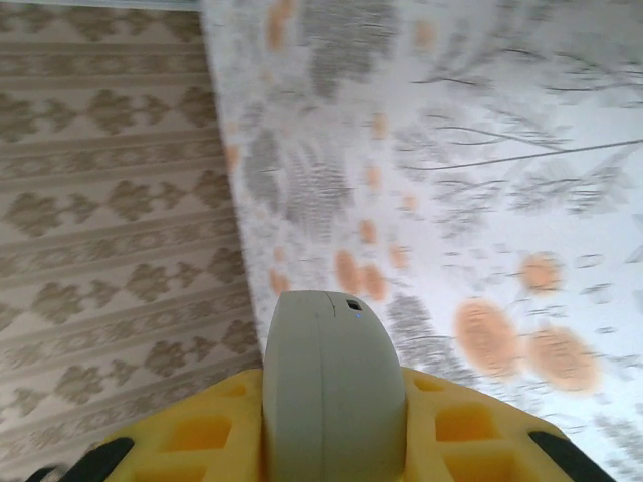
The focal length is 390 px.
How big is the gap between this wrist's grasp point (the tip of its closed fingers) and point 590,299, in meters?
0.12

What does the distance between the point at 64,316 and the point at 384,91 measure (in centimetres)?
62.7

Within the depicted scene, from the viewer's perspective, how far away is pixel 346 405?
0.07 metres

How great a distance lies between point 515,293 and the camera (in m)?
0.18

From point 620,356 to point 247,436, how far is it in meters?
0.15

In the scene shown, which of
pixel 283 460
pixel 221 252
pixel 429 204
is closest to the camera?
pixel 283 460

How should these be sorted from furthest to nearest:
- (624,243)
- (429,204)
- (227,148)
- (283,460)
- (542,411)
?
(227,148) → (429,204) → (542,411) → (624,243) → (283,460)

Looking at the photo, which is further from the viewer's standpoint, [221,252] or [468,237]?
[221,252]

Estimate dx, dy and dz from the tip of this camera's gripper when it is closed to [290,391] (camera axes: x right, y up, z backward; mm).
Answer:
(-7, 9, 23)

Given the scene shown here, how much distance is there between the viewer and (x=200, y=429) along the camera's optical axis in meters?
0.07

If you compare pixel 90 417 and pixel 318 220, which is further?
pixel 90 417

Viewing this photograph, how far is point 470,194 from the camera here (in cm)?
19.7

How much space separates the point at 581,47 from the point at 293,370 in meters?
0.15

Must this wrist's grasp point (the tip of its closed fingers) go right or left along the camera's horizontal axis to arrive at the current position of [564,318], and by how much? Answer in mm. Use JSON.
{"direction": "right", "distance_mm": 100}

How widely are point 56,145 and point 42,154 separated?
24mm

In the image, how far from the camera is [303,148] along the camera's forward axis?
1.191 feet

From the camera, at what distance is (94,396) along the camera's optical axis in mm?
650

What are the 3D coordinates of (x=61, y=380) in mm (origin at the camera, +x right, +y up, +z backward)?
(-425, -226, -627)

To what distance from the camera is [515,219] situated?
0.577 feet

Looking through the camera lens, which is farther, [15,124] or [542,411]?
[15,124]

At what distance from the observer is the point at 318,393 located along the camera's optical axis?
69 mm

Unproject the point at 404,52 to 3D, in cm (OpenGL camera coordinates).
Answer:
(4.5, 10.5, -21.8)

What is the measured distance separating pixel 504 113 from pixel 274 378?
6.06 inches

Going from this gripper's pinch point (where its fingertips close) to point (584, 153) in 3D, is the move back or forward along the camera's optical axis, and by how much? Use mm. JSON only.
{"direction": "forward", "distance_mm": 50}

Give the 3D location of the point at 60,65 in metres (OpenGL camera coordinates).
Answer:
(-0.397, 0.264, -0.584)

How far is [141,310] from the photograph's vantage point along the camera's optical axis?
669 millimetres

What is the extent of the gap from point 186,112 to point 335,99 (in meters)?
0.46
